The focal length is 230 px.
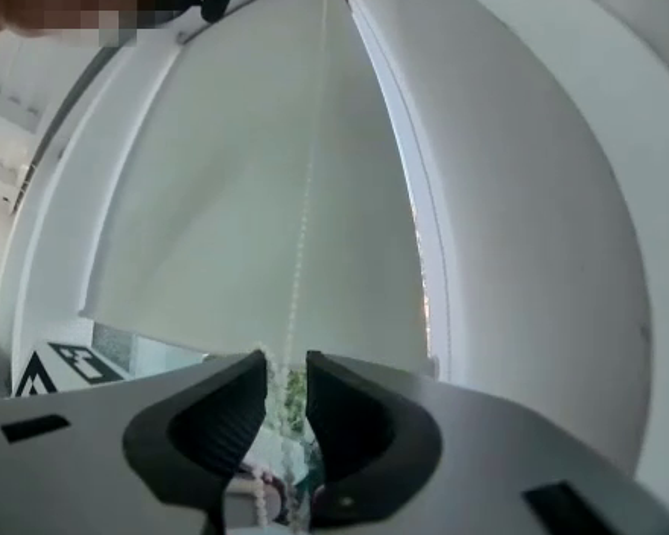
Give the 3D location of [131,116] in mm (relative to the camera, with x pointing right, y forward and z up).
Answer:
(-738, 531, 556)

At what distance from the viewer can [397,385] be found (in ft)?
0.261

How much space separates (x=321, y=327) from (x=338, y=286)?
0.157 feet

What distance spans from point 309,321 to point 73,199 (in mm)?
763

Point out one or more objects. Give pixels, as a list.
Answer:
- chain [303, 240]

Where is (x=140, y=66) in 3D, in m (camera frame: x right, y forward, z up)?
(-0.767, 0.514, 0.827)

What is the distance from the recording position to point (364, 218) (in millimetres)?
262

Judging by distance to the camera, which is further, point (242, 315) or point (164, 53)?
point (164, 53)

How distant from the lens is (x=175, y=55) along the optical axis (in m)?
0.672

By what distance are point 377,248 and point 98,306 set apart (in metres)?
0.646

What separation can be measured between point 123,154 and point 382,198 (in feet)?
2.870

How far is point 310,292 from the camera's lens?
260mm

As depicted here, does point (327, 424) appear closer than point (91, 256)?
Yes

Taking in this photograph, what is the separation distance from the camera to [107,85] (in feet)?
1.336

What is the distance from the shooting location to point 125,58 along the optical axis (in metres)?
0.442

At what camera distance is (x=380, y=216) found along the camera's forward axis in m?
0.257

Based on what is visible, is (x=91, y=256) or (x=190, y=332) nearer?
(x=190, y=332)

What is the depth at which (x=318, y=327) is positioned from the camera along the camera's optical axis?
0.249 metres
